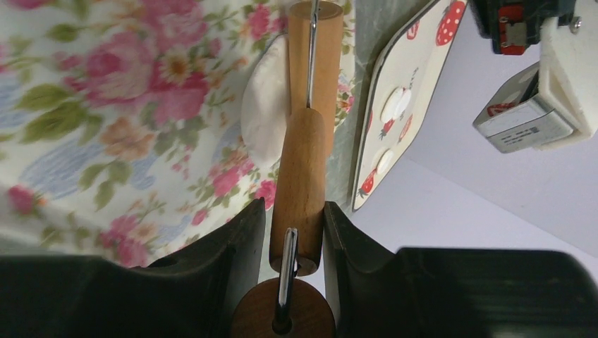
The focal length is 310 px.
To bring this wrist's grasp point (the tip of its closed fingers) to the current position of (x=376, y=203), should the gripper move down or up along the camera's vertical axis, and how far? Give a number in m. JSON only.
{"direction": "down", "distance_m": 0.066}

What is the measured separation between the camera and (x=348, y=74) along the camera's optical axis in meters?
0.260

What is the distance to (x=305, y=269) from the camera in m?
0.119

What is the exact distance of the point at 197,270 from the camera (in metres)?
0.064

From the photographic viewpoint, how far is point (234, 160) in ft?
0.700

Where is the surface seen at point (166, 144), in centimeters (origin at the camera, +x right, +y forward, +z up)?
(-7.2, 15.8, 1.2)

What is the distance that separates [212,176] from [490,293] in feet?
0.621

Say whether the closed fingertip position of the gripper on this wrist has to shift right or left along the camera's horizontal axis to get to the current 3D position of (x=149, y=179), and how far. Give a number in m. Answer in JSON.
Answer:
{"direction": "left", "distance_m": 0.076}

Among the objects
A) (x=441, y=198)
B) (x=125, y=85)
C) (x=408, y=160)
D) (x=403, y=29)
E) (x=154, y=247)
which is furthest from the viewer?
(x=408, y=160)

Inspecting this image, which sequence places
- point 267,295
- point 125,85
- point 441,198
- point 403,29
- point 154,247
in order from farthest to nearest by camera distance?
point 441,198 → point 403,29 → point 154,247 → point 125,85 → point 267,295

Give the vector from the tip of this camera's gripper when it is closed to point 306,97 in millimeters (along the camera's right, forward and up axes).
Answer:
(7, 40, 62)

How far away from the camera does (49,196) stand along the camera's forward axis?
0.407 ft

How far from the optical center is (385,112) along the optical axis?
429mm

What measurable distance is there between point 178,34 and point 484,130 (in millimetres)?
155

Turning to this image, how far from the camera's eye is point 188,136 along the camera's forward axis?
16.8 centimetres

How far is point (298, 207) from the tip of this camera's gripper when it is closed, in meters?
0.022

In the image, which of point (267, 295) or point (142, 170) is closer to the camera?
point (267, 295)

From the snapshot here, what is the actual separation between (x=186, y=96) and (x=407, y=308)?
14.6 centimetres

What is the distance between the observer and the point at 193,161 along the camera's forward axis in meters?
0.181

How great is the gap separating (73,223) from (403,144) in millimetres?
622

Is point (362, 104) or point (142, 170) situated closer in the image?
point (142, 170)

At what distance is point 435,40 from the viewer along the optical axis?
1.531 feet

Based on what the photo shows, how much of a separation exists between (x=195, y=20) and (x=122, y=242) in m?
0.120

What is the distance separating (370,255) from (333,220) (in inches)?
1.33

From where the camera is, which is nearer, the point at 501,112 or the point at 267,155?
the point at 501,112

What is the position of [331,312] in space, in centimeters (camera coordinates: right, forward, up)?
(0.8, 8.8, -4.2)

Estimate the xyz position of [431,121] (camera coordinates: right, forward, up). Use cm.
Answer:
(28.6, 68.4, 10.4)
